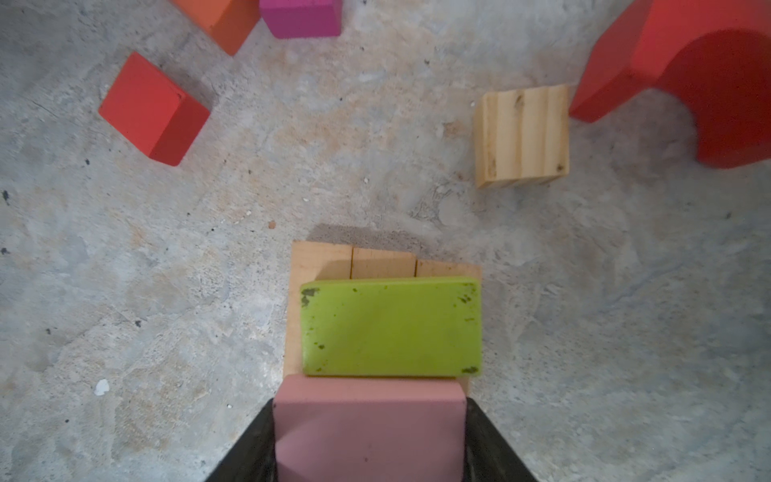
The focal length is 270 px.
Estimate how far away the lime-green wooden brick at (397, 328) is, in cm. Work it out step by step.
Actual span ≈ 6.0 cm
Edge pixels: (301, 331), (481, 326)
Span in pixels = √((481 − 301)² + (331 − 326)²) = 180 px
Distance = focal length × actual span ÷ span in pixels = 270 × 6.0 ÷ 180 = 9.0 cm
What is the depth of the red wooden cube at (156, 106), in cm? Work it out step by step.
Actual span ≈ 3.0 cm
Edge pixels: (129, 140), (175, 84)
Span in pixels = √((175 − 129)² + (140 − 84)²) = 72 px
Distance = focal length × actual span ÷ span in pixels = 270 × 3.0 ÷ 72 = 11.2 cm
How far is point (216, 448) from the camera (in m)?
0.131
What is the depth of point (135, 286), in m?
0.133
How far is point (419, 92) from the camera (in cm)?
11.5
